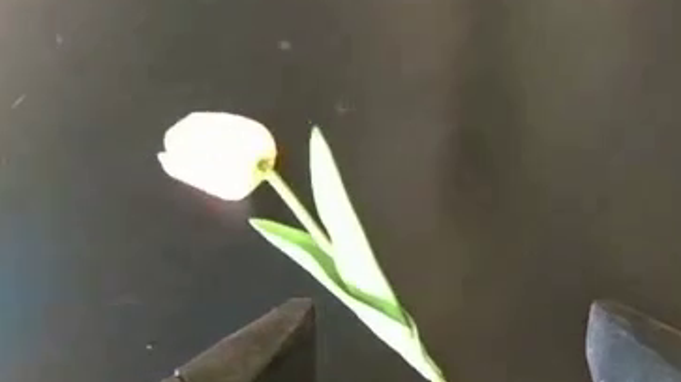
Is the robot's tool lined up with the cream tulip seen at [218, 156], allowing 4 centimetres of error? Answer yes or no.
No.

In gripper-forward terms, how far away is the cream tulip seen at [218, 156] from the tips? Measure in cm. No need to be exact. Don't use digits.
Sixteen centimetres.

